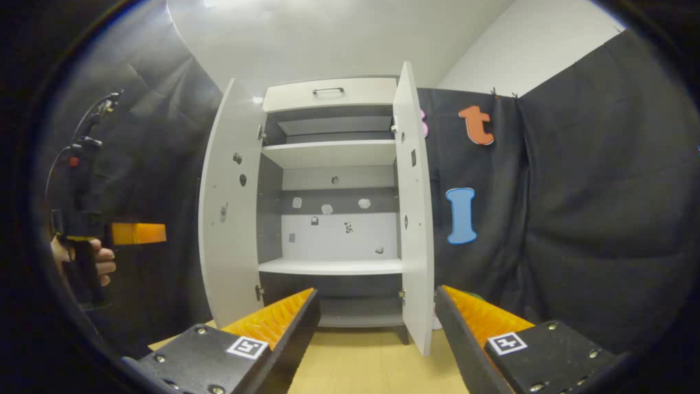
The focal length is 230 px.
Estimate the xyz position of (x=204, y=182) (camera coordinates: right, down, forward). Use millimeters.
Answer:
(-318, -37, 404)

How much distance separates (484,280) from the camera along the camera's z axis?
950 millimetres

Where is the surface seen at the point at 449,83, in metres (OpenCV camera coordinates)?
(1.070, -1.461, 1.997)

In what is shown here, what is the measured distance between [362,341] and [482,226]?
824mm

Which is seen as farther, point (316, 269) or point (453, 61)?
point (453, 61)

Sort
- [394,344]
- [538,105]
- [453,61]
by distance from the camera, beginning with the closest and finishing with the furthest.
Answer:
[394,344]
[538,105]
[453,61]

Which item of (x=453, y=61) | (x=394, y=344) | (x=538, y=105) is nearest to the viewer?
(x=394, y=344)

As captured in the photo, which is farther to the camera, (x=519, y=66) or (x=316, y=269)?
(x=519, y=66)

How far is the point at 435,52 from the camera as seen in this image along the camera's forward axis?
1.778 m

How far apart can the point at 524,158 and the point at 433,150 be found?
526mm

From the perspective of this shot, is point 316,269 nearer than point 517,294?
Yes

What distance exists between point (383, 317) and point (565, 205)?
3.160ft

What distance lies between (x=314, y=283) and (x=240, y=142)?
2.497 ft

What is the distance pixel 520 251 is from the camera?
2.965ft

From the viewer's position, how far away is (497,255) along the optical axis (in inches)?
36.81

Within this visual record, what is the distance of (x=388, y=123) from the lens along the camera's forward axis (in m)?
0.872

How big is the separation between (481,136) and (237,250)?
3.998ft

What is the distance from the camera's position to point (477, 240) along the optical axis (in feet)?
3.146

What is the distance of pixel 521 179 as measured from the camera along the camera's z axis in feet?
2.952

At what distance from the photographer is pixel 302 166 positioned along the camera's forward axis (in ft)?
3.073

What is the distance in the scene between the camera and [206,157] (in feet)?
1.370

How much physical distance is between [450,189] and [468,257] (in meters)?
0.409

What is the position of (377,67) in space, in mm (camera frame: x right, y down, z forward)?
(262, -1693, 2125)
